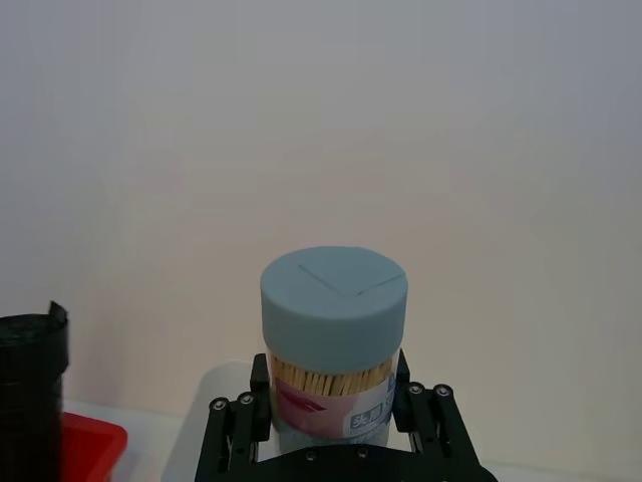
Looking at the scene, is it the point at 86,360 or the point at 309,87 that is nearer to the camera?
the point at 309,87

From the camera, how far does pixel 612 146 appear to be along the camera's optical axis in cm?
33.4

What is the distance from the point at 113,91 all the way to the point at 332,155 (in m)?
0.19

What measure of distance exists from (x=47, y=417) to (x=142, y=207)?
0.574ft

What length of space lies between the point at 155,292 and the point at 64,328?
0.397ft

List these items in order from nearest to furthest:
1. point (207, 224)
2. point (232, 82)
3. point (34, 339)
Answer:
point (34, 339) < point (232, 82) < point (207, 224)

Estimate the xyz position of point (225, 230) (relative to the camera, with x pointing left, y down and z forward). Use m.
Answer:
(0.085, -0.010, 0.358)

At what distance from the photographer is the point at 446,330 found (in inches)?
15.34

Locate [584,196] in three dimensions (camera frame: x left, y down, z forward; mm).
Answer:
(-236, -40, 347)

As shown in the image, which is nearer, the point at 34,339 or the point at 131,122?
the point at 34,339

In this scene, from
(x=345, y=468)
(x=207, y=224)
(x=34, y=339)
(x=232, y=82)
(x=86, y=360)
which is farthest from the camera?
(x=86, y=360)

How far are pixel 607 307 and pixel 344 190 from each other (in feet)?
0.93

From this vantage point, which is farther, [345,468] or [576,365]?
[576,365]

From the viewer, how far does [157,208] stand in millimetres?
352

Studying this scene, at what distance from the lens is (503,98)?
32.3cm

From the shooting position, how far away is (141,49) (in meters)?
0.31

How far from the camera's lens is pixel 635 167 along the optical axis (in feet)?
1.11

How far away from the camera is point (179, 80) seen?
32.1cm

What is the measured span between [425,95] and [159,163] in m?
0.23

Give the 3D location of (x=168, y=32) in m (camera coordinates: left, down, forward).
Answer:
(0.119, -0.165, 0.310)

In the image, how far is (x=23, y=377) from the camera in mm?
239

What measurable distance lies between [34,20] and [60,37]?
0.85 inches

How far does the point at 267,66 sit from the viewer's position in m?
0.32
